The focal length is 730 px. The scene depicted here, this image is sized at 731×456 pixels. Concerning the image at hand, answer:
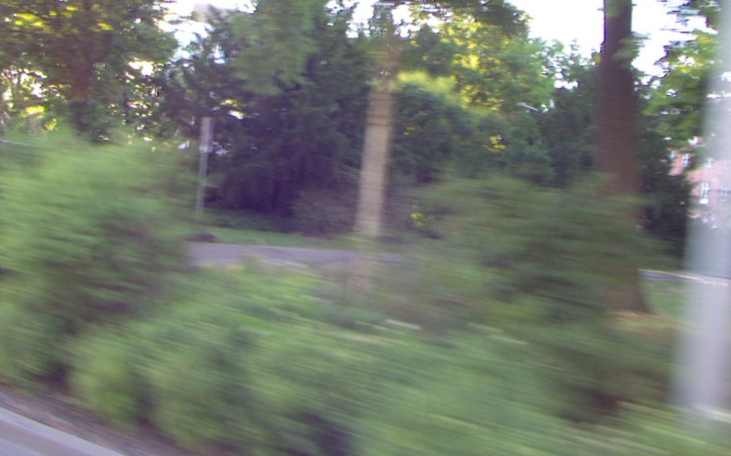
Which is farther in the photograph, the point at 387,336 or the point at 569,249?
the point at 569,249

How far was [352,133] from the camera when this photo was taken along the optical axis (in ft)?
87.2

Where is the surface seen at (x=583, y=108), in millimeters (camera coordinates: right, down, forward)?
(10746, -5788, 38195)

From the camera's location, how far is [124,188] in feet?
15.7

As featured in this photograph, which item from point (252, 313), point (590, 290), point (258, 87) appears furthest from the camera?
point (258, 87)

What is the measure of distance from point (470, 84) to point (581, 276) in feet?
106

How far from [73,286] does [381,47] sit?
345 cm

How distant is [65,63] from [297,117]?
6781 millimetres

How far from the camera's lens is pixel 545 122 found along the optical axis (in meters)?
38.9

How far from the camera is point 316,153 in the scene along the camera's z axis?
74.9ft

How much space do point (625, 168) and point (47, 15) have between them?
13.1 m

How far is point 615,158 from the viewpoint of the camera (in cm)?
1246

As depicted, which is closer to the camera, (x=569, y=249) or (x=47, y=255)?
(x=47, y=255)

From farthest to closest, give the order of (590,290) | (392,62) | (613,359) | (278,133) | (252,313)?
(278,133) > (392,62) > (590,290) > (613,359) > (252,313)

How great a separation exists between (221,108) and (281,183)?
5.09 m

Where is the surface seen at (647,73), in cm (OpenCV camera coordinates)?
(404, -217, 1118)

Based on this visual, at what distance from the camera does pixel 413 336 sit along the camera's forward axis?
4.39 m

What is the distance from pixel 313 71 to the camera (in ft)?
85.0

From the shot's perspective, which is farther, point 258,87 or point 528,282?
point 258,87

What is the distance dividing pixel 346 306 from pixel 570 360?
1.64 meters

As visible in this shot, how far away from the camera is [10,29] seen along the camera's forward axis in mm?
18640

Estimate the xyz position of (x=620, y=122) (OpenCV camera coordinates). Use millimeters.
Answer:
(4039, -1644, 12357)

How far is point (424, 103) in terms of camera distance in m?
25.3
